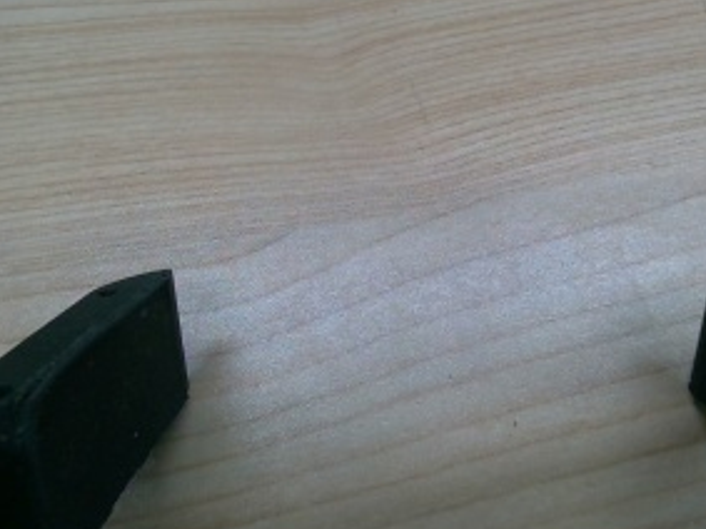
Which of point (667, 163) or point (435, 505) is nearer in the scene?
point (435, 505)

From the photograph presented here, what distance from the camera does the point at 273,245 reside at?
0.386 feet

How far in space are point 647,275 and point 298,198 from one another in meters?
0.077

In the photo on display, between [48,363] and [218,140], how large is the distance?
7.8 cm

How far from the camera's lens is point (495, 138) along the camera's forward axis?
12.6 cm

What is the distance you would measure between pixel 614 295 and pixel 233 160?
8.9cm

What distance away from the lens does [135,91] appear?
13.7 centimetres

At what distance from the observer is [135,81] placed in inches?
5.45

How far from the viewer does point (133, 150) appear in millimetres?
130

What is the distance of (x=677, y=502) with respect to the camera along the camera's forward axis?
9.3 cm

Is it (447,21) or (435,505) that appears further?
(447,21)

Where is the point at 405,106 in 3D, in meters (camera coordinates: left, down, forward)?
(-0.013, -0.038, 0.131)

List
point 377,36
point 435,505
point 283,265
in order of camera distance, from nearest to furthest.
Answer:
point 435,505 < point 283,265 < point 377,36

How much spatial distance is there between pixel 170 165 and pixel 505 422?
9.2cm

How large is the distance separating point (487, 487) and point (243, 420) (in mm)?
47

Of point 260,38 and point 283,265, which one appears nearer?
point 283,265

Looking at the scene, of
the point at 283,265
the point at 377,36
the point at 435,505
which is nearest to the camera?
the point at 435,505

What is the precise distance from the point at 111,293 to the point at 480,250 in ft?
0.234

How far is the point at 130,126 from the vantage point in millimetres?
133

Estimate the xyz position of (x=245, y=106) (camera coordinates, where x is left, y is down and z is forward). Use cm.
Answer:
(2.6, -3.9, 13.3)

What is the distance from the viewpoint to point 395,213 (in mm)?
119

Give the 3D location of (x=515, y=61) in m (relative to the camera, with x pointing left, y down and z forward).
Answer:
(-0.041, -0.052, 0.135)

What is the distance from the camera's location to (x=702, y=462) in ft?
0.312
